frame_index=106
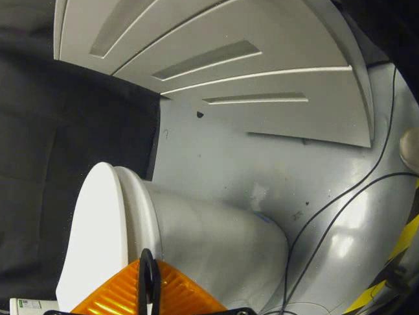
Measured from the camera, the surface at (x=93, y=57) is 268 mm away.
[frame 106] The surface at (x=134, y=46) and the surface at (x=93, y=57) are 109 mm apart.
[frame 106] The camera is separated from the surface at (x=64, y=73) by 825 mm.
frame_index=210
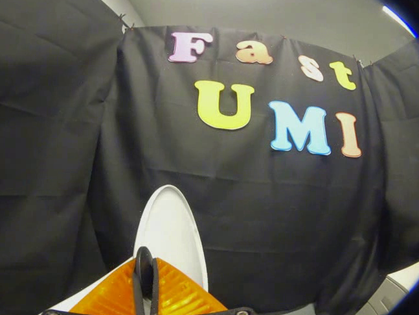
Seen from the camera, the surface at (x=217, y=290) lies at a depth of 915 mm.
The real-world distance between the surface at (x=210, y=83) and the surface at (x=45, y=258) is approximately 1286 mm.
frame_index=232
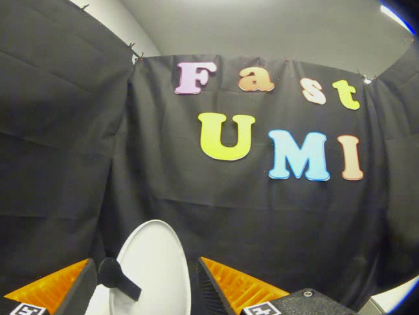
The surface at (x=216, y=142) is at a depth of 1179 mm.
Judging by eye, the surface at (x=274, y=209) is 1039 mm from the camera.
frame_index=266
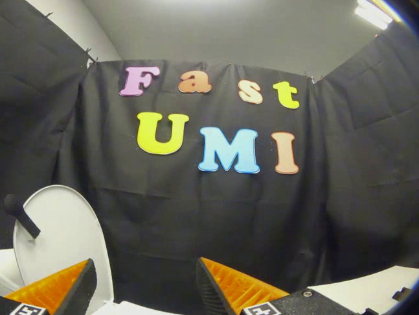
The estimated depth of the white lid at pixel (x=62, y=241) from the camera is 363 mm.
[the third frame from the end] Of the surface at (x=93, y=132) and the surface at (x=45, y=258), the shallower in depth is the surface at (x=45, y=258).
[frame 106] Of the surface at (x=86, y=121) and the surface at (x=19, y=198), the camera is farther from the surface at (x=86, y=121).
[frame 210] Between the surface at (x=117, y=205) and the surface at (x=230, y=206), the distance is 550 mm.
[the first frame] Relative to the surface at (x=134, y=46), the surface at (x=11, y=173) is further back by 416 mm.
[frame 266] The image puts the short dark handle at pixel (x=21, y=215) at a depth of 245 mm.
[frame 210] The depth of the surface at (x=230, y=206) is 990 mm.
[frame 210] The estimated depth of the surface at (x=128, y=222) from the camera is 942 mm.
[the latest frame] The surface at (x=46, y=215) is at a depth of 337 mm.
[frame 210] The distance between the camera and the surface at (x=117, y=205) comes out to 939 mm.
